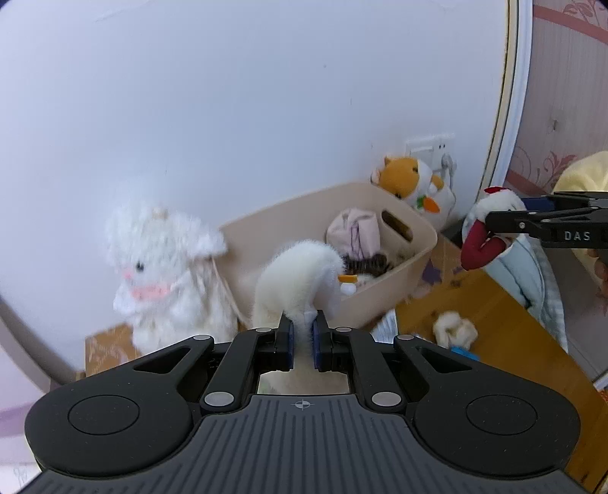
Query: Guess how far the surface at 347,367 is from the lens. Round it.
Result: 10cm
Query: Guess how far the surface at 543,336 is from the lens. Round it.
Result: 38cm
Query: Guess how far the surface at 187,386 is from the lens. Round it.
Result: 7cm
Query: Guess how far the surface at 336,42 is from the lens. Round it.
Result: 32cm
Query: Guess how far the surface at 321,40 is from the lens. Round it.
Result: 31cm
